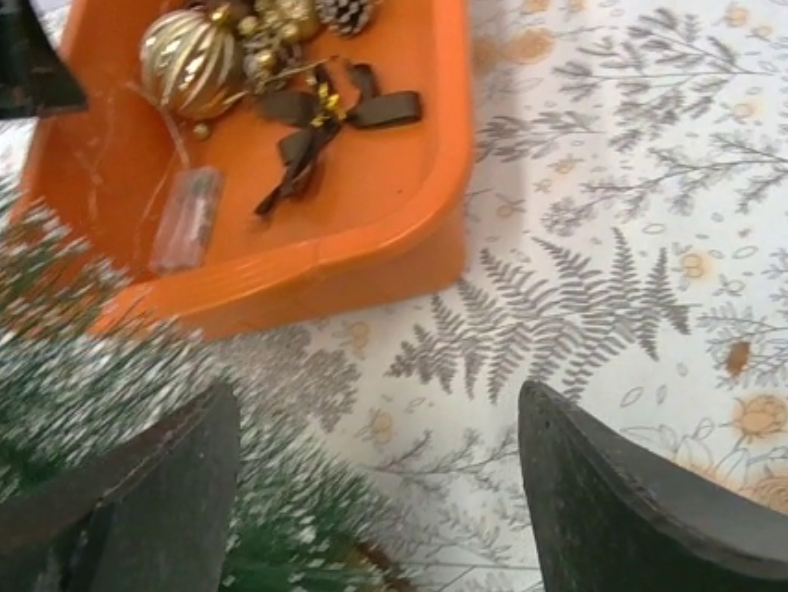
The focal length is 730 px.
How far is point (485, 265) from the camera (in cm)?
40.6
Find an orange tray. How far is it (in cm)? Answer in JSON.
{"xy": [372, 237], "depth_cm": 30.7}
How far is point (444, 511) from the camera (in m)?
0.354
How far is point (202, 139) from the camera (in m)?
0.543
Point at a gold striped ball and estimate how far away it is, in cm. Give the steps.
Location: (193, 54)
Opposite edges: (192, 10), (192, 119)
Size in pixels = 119 - 10 = 109 px
Actual size ≈ 7.4 cm
Distance from the camera = focal length · actual size / size in pixels = 730 · 7.4 / 109 = 49.6 cm
